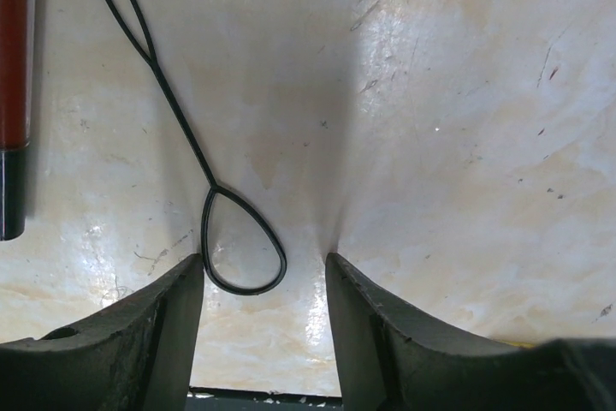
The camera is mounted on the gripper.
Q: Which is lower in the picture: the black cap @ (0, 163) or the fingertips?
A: The fingertips.
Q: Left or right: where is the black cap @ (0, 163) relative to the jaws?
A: Left.
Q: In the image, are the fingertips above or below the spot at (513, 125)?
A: Below.
